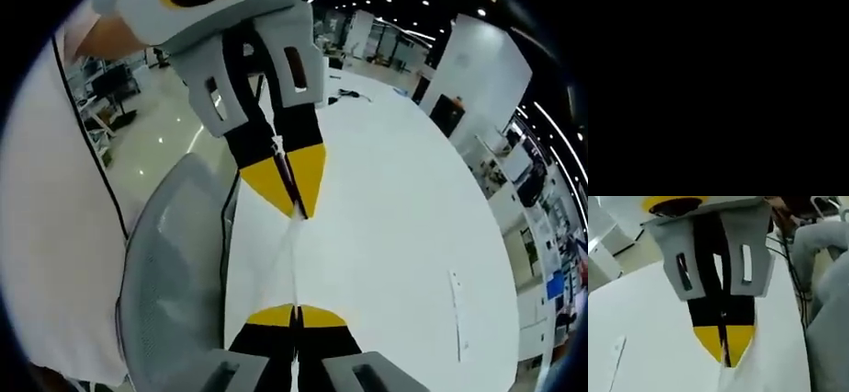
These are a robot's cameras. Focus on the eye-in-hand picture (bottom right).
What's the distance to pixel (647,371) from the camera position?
47.7 cm, roughly.
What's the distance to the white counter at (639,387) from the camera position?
44.9 cm, roughly.
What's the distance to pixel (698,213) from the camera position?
11.5 cm, roughly.
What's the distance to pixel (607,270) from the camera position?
273.3 cm, roughly.
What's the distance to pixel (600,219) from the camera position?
337.5 cm, roughly.
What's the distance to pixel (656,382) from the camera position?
44.2 cm, roughly.
